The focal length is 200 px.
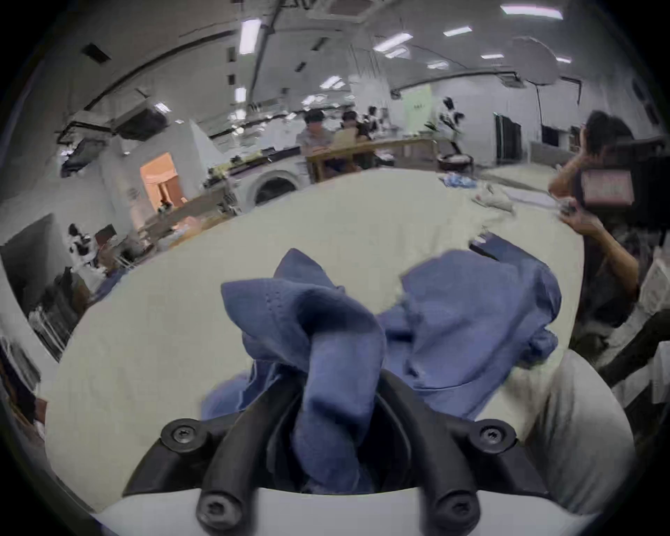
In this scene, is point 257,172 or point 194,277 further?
point 257,172

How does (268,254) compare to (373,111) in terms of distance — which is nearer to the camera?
(268,254)

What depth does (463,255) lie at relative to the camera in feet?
0.756

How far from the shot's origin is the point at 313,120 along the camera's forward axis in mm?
1793

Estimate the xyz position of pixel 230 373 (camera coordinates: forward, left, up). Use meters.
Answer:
(0.188, 0.121, -0.121)

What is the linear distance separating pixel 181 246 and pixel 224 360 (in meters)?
0.804

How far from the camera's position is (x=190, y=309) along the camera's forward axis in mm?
305

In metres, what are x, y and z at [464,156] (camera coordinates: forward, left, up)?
(2.968, -2.556, 2.220)

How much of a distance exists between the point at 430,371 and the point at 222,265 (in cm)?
47.0

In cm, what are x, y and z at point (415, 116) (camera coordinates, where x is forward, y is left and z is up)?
(381.0, -202.0, 386.1)

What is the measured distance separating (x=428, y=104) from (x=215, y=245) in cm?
538.4

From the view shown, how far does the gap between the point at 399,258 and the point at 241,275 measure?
0.976 feet

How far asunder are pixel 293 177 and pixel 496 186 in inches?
52.18

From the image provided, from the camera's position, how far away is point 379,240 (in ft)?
1.225

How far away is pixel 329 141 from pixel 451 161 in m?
2.502

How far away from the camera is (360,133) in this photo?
2050mm

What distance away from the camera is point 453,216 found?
1.316 feet

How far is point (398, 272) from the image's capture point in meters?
0.283

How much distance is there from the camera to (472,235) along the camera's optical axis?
12.70 inches

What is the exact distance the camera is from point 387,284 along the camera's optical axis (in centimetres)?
26.8

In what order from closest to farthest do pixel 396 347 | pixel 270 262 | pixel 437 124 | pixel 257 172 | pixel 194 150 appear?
pixel 396 347, pixel 270 262, pixel 257 172, pixel 437 124, pixel 194 150

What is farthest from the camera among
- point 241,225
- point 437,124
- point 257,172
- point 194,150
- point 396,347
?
point 194,150

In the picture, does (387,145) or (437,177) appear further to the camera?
(387,145)
